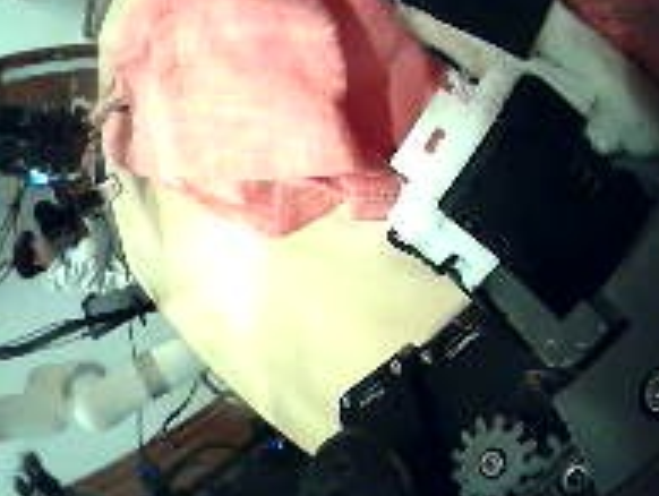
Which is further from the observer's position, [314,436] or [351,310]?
[314,436]

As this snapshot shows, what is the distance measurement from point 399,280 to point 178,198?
0.26 meters

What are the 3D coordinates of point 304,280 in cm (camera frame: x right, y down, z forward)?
(-1.7, 2.2, 17.3)

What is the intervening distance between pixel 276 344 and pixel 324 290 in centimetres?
9.9

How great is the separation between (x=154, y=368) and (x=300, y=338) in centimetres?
41.9

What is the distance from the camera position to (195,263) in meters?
0.29

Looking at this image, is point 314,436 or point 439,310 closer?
point 439,310

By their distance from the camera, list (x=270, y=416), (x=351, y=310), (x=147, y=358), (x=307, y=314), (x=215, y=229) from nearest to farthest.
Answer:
(x=351, y=310)
(x=307, y=314)
(x=215, y=229)
(x=270, y=416)
(x=147, y=358)

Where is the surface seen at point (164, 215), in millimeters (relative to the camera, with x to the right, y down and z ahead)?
(-228, -41, 311)

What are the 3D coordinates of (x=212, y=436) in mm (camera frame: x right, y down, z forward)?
(-724, 1230, 1332)

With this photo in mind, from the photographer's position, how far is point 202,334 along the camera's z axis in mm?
371

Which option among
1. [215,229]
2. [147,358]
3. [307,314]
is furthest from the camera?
[147,358]

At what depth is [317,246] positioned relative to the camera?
15.5cm

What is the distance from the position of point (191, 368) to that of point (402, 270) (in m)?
0.53

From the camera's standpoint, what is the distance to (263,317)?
0.741 ft

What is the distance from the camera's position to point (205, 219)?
0.768 feet

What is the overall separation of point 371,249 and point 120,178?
614 mm

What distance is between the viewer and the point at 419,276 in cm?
12.2

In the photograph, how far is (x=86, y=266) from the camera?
105.0 cm

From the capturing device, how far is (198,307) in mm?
334

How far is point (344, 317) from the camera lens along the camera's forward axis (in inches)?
6.36

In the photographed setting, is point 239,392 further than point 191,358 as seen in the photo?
No

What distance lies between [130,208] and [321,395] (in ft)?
1.71
